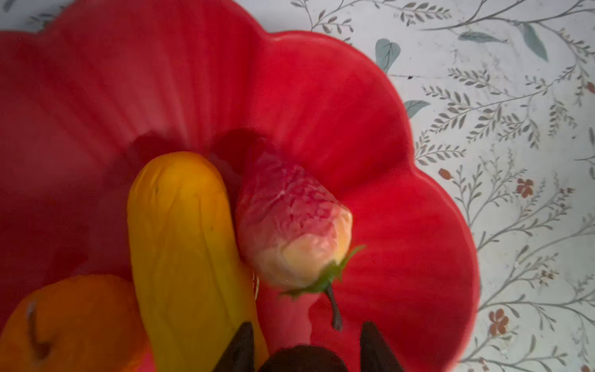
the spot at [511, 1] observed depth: 8.1 inches
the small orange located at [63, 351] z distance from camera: 3.9 inches
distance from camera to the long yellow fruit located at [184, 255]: 3.8 inches
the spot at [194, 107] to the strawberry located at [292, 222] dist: 3.4 inches
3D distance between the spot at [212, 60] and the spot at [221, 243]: 3.1 inches
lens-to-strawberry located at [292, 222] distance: 3.7 inches
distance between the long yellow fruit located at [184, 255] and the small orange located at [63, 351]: 2.2 inches
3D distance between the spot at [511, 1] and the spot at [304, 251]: 10.2 inches
